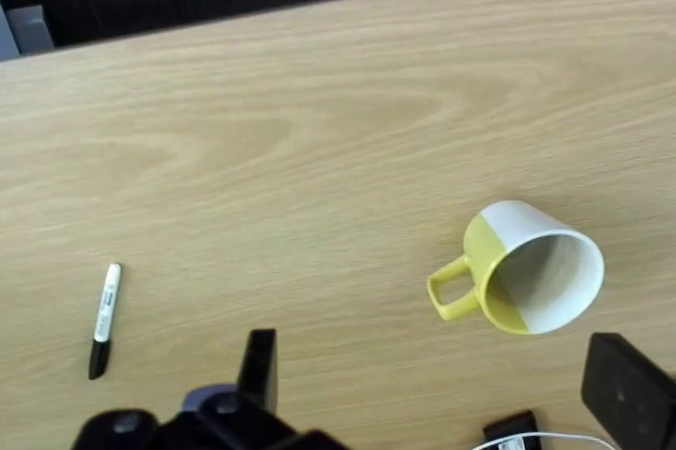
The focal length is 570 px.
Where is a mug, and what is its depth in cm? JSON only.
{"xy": [533, 262], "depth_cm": 54.1}
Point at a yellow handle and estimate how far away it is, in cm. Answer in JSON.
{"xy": [450, 310], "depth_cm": 48.1}
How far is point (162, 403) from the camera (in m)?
0.617
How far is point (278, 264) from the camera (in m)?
0.542
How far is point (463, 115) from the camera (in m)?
0.485
